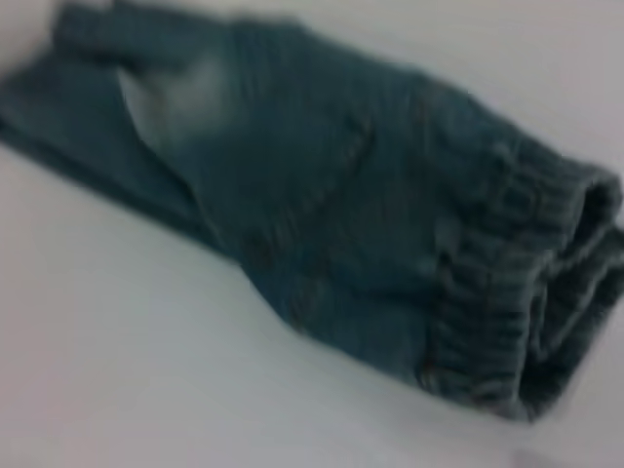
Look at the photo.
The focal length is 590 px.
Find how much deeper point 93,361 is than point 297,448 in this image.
7.1 cm
